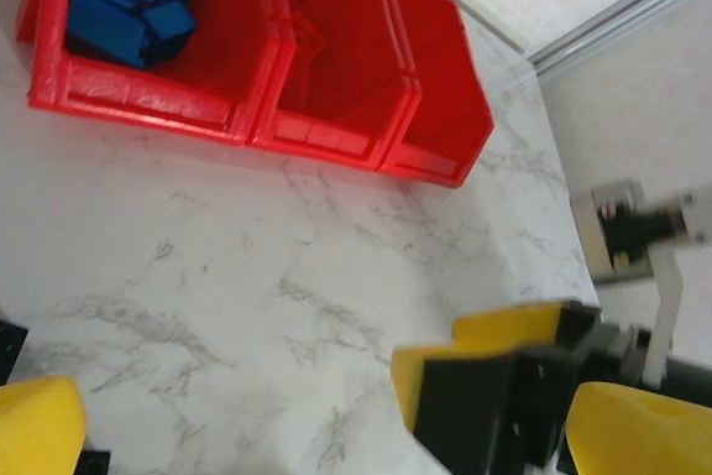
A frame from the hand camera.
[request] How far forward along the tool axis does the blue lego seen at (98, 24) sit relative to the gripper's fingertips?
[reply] ~211 millimeters
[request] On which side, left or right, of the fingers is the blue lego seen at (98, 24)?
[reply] left
